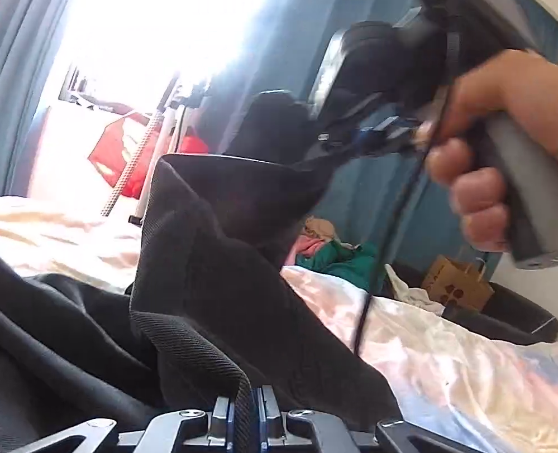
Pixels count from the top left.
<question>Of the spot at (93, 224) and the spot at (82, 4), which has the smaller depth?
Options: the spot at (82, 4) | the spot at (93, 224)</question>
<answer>the spot at (93, 224)</answer>
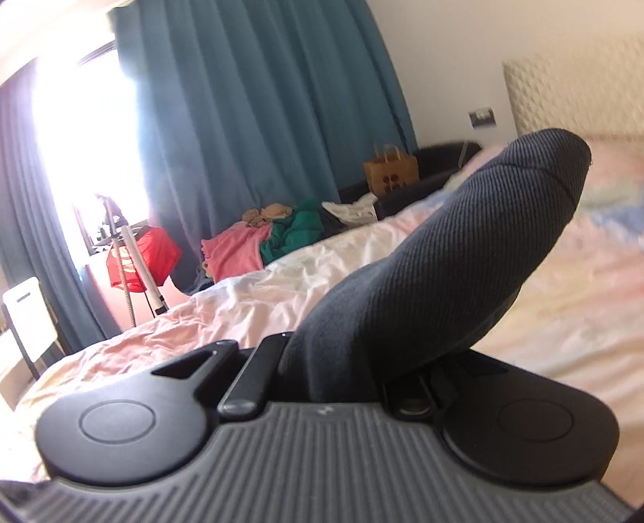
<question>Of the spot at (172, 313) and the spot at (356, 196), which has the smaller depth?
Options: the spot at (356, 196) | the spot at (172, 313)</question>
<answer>the spot at (172, 313)</answer>
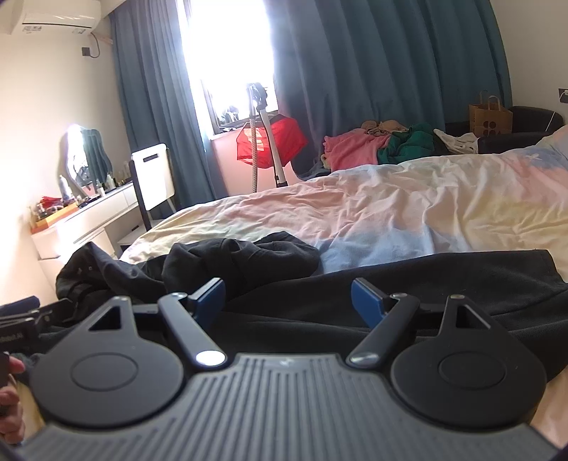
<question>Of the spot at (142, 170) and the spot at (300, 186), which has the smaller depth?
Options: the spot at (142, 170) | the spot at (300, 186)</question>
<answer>the spot at (300, 186)</answer>
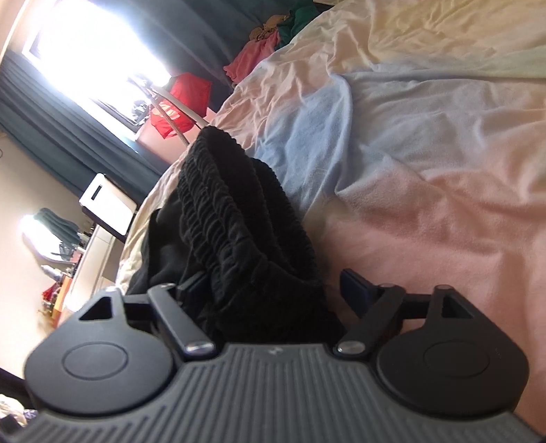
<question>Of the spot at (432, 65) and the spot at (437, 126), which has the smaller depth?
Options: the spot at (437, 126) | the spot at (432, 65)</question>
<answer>the spot at (437, 126)</answer>
